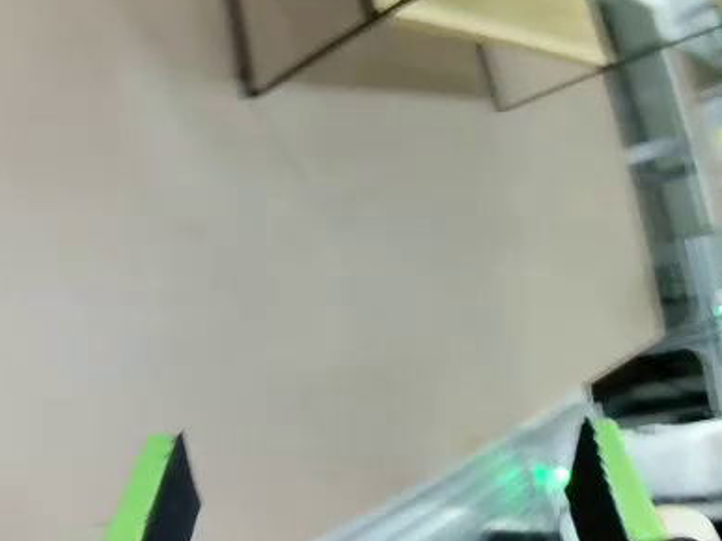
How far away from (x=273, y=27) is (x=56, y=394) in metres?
0.381

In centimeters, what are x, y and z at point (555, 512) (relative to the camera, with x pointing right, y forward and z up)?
(30.8, 99.4, -38.4)

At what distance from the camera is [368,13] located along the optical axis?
456 millimetres

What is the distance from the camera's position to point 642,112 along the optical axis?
129.73 inches

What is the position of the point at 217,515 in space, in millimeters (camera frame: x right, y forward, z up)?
(-107, 469, -182)

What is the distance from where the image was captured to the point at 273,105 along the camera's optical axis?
58.3 cm

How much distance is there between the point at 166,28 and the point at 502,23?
11.39 inches

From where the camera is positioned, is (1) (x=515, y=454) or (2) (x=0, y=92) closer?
(2) (x=0, y=92)

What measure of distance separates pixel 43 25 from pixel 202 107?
14.7 cm

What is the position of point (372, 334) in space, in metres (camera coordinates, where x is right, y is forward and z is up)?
(0.010, 0.615, -0.059)

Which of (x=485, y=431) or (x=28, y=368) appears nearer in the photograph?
(x=28, y=368)

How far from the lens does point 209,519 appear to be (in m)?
0.465

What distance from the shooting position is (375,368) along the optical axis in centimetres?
61.0

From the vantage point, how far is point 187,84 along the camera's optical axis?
0.524 metres

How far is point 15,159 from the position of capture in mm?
413

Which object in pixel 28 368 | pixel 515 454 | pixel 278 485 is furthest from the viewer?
pixel 515 454

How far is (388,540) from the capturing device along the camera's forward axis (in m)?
0.769

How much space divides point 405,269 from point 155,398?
29.5 centimetres

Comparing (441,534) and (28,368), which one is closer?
(28,368)

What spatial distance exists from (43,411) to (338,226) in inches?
12.28

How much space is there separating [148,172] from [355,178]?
8.55 inches

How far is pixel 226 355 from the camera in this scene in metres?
0.505

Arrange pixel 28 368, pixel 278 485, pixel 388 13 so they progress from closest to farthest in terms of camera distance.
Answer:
pixel 28 368, pixel 388 13, pixel 278 485
